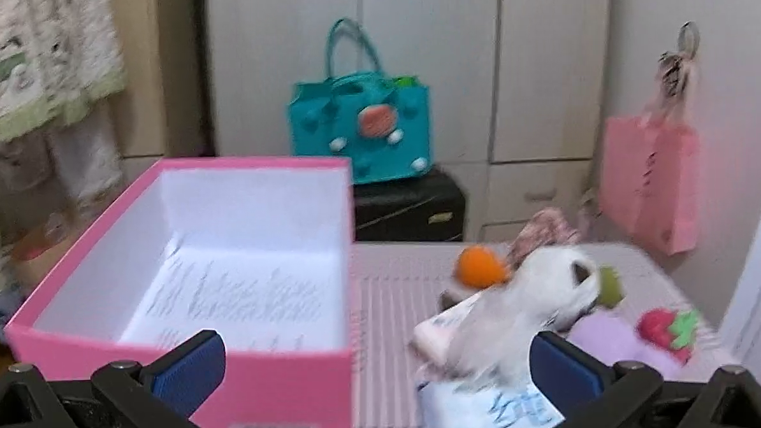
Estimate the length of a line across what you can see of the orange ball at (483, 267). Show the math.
Actual size ~ 5.1 cm
Edge pixels: (455, 267), (506, 267)
Size in the image = 506 - 455 = 51 px
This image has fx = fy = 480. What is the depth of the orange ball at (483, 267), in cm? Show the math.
Depth = focal length * actual size / size in the image = 480 * 5.1 / 51 = 48.0 cm
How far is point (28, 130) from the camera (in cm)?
72.9
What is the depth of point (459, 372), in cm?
33.4
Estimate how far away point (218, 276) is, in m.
0.47
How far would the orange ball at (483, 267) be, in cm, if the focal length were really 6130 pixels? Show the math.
Depth = focal length * actual size / size in the image = 6130 * 5.1 / 51 = 613.0 cm
